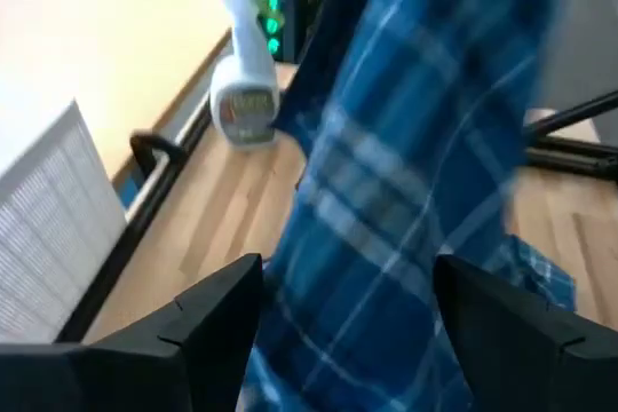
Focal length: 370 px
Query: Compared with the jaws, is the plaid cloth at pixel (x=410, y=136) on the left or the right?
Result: Right
